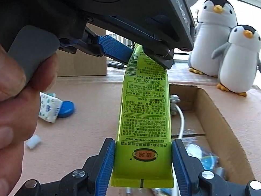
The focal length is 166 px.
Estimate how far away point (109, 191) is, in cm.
20.9
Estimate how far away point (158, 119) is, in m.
0.126
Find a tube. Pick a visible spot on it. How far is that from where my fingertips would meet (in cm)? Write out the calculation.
Where the fingertips would meet: pixel (144, 145), depth ≈ 12.9 cm
Tube: pixel (144, 118), depth ≈ 12.6 cm
Forward = object depth − fingertip depth = 12.6 − 12.9 = -0.3 cm
Right of the fingertips ≈ 0.1 cm
Down from the fingertips ≈ -2.3 cm
Distance = √(forward² + right² + down²) = √((-0.3)² + 0.1² + (-2.3)²) = 2.3 cm
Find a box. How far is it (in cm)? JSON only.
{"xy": [222, 118], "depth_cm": 25.9}
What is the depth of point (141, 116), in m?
0.126
